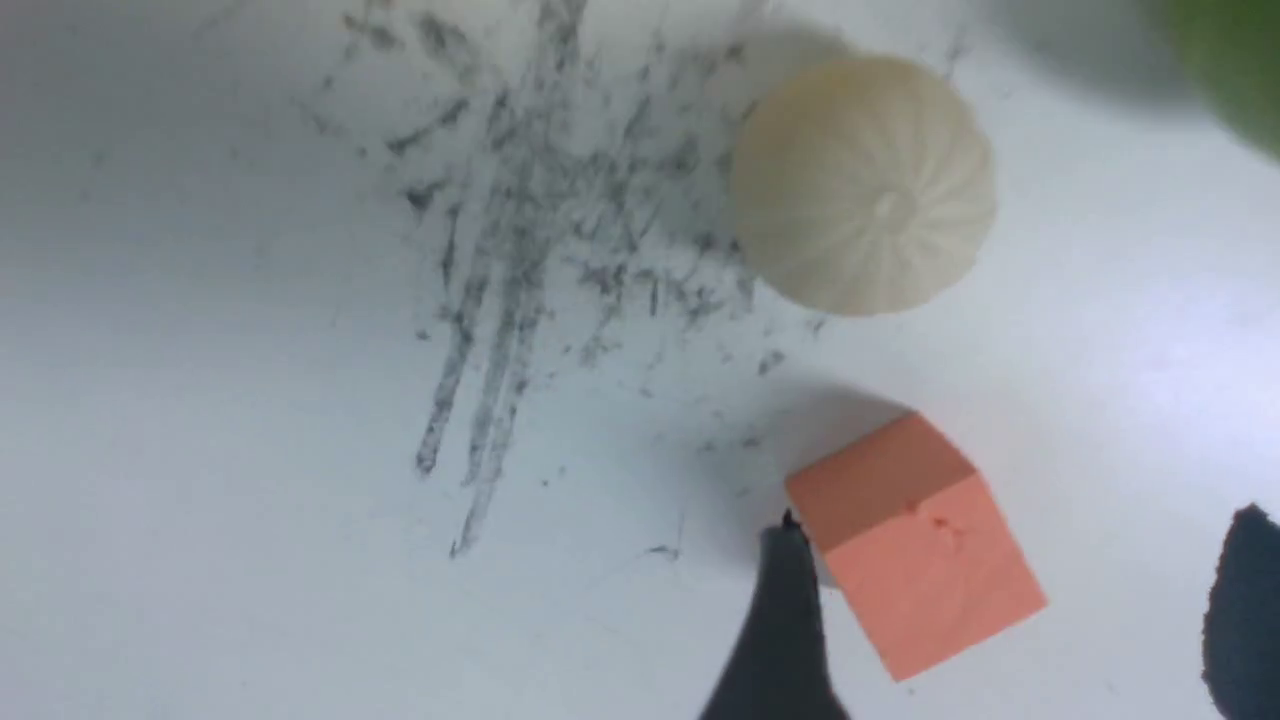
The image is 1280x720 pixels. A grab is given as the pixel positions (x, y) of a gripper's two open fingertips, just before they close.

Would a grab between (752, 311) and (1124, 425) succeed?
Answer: No

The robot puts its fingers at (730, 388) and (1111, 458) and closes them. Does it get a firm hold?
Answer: No

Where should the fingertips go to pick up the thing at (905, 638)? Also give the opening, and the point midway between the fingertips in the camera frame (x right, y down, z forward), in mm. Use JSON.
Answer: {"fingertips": [[779, 582], [1007, 462]], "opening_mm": 58, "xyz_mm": [52, 33, 204]}

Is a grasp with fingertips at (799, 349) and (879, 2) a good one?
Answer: Yes

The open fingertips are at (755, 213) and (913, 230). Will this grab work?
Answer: No

